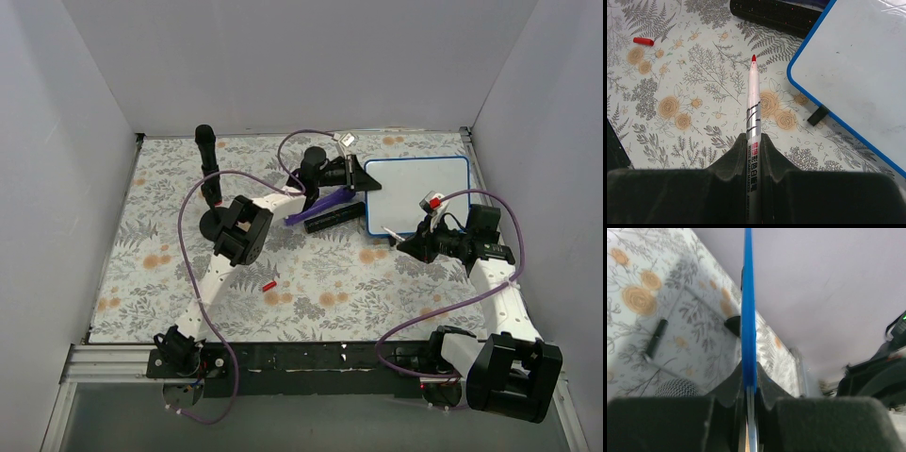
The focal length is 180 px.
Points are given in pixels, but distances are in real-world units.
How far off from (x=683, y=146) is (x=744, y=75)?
0.153 metres

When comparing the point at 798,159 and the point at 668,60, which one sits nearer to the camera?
the point at 798,159

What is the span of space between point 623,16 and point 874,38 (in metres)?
0.491

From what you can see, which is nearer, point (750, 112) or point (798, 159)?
point (750, 112)

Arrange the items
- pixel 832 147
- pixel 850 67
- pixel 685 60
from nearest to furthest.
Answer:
1. pixel 850 67
2. pixel 832 147
3. pixel 685 60

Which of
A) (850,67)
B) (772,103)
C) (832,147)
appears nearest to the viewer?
(850,67)

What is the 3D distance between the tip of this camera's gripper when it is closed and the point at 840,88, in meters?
0.130

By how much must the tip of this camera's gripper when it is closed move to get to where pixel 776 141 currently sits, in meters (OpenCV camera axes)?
(0.031, 0.021, 0.119)

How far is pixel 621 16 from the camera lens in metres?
0.405

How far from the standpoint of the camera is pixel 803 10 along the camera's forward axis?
0.269 metres

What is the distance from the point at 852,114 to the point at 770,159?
0.168 metres

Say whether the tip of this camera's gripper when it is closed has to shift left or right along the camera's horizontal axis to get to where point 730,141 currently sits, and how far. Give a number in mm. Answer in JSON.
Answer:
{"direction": "left", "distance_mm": 39}

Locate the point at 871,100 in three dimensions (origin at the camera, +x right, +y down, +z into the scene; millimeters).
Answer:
(128, -15, 202)

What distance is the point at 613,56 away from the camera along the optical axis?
0.381 meters

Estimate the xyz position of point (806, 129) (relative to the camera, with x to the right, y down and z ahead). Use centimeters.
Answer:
(7.2, 2.2, 26.4)

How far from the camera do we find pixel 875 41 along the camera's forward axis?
7.32 inches

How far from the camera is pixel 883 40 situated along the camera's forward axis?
0.601 feet

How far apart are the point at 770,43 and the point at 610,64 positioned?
1.088ft

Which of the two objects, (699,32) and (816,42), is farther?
(699,32)

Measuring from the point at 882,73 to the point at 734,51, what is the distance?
0.739 ft

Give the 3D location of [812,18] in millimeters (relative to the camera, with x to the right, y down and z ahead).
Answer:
(81, -138, 262)

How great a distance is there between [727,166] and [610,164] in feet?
1.157

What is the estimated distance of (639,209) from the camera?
29 millimetres

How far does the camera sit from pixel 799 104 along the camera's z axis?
0.274 m

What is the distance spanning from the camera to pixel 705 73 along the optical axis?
1.056 ft

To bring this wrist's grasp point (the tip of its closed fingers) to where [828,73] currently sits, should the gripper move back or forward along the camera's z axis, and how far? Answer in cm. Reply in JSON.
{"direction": "forward", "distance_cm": 6.9}

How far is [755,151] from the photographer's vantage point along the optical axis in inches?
4.50
